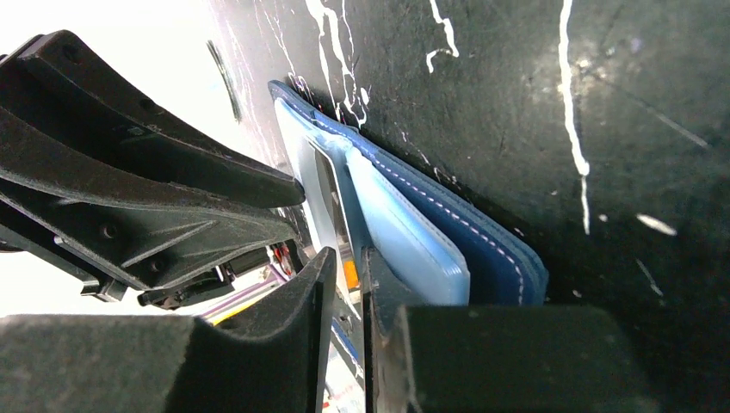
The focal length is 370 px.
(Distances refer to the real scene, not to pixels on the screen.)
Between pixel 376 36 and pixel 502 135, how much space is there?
4.3cm

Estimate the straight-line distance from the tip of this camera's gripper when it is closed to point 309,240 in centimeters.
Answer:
14.4

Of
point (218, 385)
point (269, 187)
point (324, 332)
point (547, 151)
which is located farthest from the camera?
point (269, 187)

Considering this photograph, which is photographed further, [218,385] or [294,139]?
[294,139]

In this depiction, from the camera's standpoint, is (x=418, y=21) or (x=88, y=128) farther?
(x=88, y=128)

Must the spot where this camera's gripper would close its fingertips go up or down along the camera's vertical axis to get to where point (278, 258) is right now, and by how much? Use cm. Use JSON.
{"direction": "down", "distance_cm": 4.1}

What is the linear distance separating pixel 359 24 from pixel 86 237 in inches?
5.48

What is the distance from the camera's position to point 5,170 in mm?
121

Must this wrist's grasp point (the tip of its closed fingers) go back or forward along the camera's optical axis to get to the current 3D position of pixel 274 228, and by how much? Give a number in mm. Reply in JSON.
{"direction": "forward", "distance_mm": 21}

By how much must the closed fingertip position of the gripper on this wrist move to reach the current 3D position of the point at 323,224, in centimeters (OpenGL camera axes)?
(-1.2, 1.1, -2.7)

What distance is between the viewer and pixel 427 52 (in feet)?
0.25

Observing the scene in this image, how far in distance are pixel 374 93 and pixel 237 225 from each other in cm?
9.6

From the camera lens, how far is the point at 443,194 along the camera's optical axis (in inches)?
3.47

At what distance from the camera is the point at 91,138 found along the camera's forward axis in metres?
0.17

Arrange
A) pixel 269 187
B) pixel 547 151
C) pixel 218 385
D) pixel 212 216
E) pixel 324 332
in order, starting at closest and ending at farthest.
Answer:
pixel 218 385, pixel 547 151, pixel 324 332, pixel 212 216, pixel 269 187

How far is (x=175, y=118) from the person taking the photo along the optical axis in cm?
17.6

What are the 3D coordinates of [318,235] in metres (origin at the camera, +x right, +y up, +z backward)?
(-0.024, -0.013, -0.189)

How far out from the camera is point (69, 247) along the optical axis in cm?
15.8

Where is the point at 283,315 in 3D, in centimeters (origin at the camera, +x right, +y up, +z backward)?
(-1.7, -2.2, -7.9)

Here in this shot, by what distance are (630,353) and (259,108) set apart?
251 millimetres

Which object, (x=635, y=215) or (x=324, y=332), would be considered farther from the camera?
(x=324, y=332)

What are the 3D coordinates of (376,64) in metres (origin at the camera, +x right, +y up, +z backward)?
(0.003, 0.038, -0.096)

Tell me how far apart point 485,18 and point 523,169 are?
0.03 metres

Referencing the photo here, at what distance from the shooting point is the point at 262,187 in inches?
7.39

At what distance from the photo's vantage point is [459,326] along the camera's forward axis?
0.108 ft

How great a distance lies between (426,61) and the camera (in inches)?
3.08

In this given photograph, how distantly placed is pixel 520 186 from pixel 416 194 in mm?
30
